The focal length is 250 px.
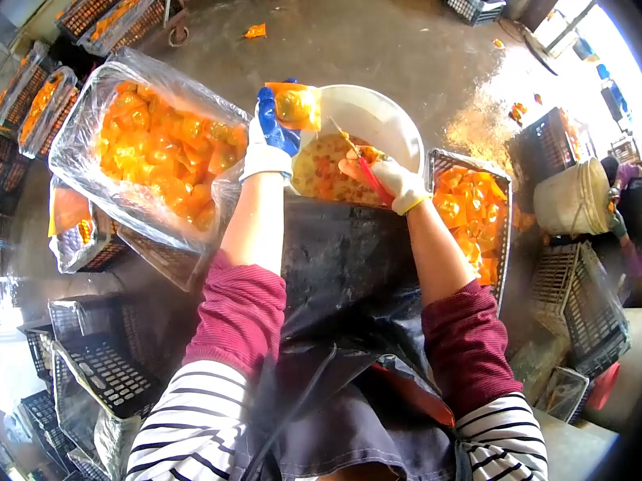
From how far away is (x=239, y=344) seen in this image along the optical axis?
0.676 ft

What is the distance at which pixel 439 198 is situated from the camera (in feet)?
1.96

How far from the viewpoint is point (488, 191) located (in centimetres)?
57.2

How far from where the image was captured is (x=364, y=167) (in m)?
0.37

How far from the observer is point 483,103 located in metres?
0.84

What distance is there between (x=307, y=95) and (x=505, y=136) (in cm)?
102.0

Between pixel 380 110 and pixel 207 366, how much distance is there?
0.57 m

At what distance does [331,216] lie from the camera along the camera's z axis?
1.184 ft

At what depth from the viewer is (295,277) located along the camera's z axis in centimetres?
36.6

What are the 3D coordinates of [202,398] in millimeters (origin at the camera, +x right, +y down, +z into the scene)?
(-91, 127, 150)

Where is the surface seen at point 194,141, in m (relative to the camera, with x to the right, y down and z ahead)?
(-0.300, -0.237, 0.502)

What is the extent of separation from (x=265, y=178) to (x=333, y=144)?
415 mm

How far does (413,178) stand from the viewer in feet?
1.17

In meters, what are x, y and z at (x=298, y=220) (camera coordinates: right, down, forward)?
(-0.033, -0.029, 0.360)

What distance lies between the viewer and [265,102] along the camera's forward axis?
0.33 meters

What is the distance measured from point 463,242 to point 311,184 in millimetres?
454

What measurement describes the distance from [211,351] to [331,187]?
0.55m

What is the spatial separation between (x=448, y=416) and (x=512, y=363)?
0.95 meters
